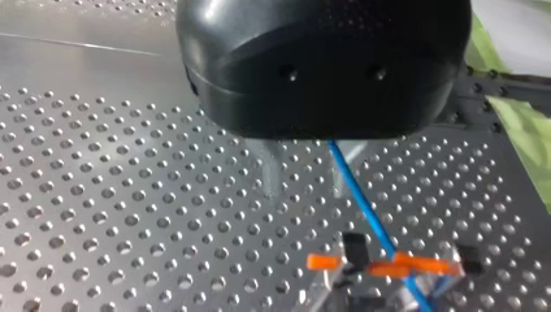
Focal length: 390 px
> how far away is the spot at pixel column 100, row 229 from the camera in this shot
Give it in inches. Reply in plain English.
The camera is 10.0 in from the spot at pixel column 100, row 229.
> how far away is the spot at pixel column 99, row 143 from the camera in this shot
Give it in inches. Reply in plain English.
The camera is 11.6 in from the spot at pixel column 99, row 143.
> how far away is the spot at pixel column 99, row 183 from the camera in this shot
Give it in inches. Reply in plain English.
The camera is 10.8 in from the spot at pixel column 99, row 183.
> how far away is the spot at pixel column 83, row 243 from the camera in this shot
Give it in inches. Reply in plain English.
The camera is 9.7 in from the spot at pixel column 83, row 243.
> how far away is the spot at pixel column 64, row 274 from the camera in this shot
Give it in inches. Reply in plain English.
The camera is 9.1 in from the spot at pixel column 64, row 274.
